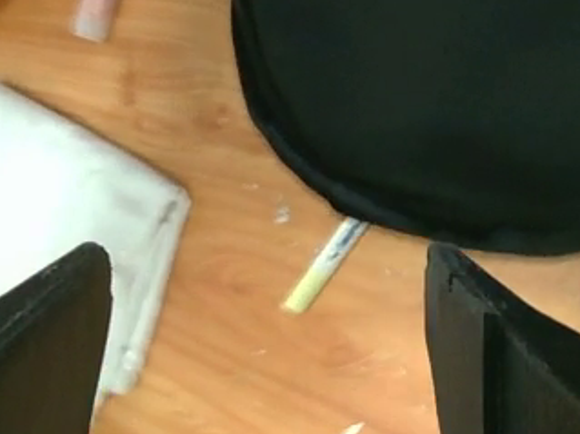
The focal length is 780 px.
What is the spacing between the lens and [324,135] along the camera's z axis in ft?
1.18

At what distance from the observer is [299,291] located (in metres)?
0.47

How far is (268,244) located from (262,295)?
32 mm

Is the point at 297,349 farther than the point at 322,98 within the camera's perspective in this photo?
Yes

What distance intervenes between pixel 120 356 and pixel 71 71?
0.22m

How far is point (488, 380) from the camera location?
0.335ft

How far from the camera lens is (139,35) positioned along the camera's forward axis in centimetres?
56.1

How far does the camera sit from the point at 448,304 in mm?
126

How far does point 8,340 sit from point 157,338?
1.479ft

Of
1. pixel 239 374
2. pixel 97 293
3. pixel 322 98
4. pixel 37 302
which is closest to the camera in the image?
pixel 37 302

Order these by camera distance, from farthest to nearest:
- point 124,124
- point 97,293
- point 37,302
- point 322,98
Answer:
1. point 124,124
2. point 322,98
3. point 97,293
4. point 37,302

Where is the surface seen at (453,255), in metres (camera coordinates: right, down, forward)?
(0.029, 0.007, 0.137)

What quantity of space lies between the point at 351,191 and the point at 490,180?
6.0 centimetres

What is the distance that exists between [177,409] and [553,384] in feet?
1.54

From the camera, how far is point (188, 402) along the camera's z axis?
523 mm

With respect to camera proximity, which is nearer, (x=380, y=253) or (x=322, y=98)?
(x=322, y=98)

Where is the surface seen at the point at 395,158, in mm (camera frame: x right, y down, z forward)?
(47, -26, 345)

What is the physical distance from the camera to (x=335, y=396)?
0.46 meters

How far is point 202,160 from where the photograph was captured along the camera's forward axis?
0.52 m

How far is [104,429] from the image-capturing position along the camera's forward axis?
0.57m

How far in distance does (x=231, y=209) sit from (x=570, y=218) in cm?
25.0

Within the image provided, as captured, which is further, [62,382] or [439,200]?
[439,200]

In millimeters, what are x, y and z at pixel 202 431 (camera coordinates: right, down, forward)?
(-56, 137, 515)
